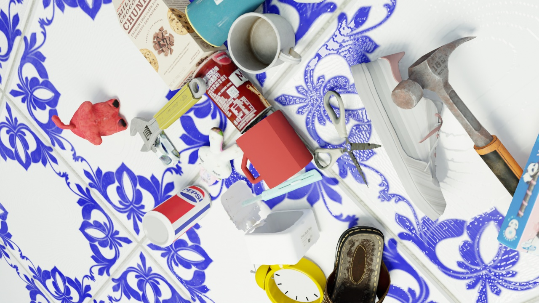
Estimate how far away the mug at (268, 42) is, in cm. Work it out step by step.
Opposite edges: (227, 42), (295, 42)
Physical size ~ 10.1 cm
Size in the image = 295 - 227 = 68 px
Focal length ~ 390 px
Depth = focal length * physical size / size in the image = 390 * 10.1 / 68 = 57.9 cm
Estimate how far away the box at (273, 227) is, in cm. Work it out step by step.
Opposite edges: (228, 215), (314, 215)
Physical size ~ 14.9 cm
Size in the image = 314 - 228 = 86 px
Depth = focal length * physical size / size in the image = 390 * 14.9 / 86 = 67.6 cm
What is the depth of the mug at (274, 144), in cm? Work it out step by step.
Opposite edges: (243, 172), (296, 133)
Physical size ~ 10.8 cm
Size in the image = sqrt((296 - 243)**2 + (172 - 133)**2) = 66 px
Depth = focal length * physical size / size in the image = 390 * 10.8 / 66 = 63.8 cm
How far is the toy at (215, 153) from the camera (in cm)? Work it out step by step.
Opposite edges: (236, 144), (205, 183)
Physical size ~ 9.2 cm
Size in the image = sqrt((236 - 205)**2 + (183 - 144)**2) = 50 px
Depth = focal length * physical size / size in the image = 390 * 9.2 / 50 = 71.8 cm
